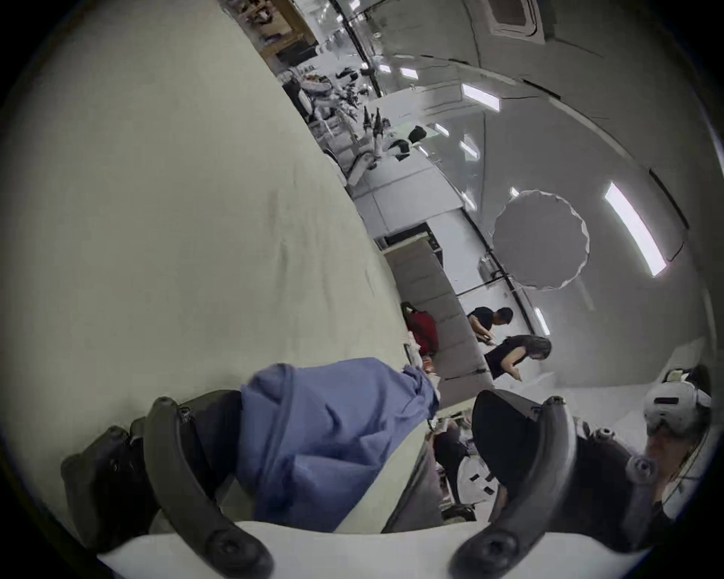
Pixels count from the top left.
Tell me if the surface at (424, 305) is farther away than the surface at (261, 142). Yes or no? Yes
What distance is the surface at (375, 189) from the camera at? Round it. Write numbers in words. Three hundred forty-three centimetres
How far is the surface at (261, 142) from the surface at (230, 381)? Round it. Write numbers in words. Twenty-eight centimetres
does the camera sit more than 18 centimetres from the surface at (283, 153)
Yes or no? Yes
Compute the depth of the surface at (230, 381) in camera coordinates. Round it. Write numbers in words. Nine centimetres
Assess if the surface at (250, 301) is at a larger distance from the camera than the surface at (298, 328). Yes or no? No
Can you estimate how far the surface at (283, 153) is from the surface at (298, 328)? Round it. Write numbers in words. Twenty-nine centimetres
